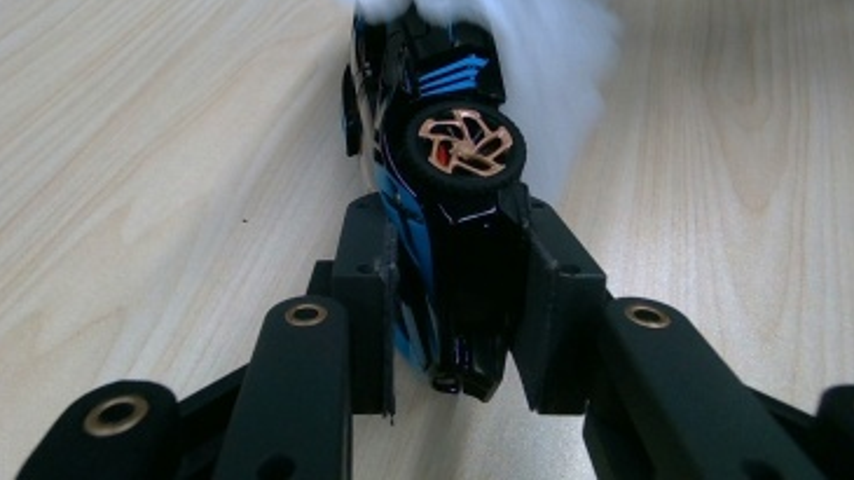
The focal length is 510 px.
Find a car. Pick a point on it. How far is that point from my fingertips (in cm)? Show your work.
Where the fingertips would meet: pixel (443, 233), depth ≈ 11.4 cm
Car: pixel (431, 136), depth ≈ 7.9 cm
Ahead = object depth - fingertip depth = 7.9 - 11.4 = -3.5 cm
Right of the fingertips ≈ -0.5 cm
Down from the fingertips ≈ -1.7 cm
Total distance = sqrt(ahead^2 + right^2 + down^2) = sqrt((-3.5)^2 + (-0.5)^2 + (-1.7)^2) = 3.9 cm
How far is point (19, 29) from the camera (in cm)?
22.1
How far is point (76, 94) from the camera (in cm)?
19.5
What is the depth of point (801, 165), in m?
0.17
